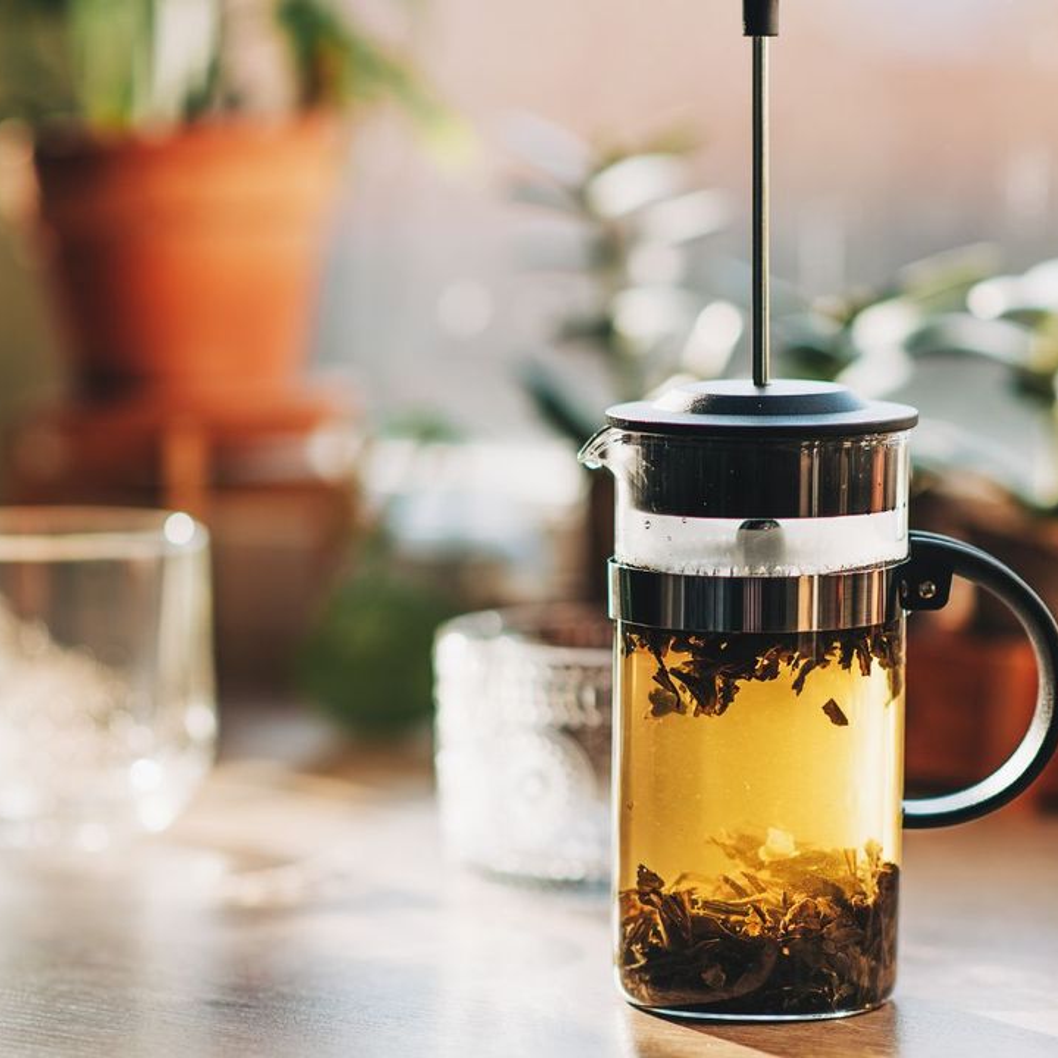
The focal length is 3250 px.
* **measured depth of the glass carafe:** 83.2 centimetres
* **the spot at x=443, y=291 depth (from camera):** 141.5 centimetres
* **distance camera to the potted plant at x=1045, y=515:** 108.3 centimetres
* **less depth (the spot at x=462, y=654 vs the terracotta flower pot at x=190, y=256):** the spot at x=462, y=654
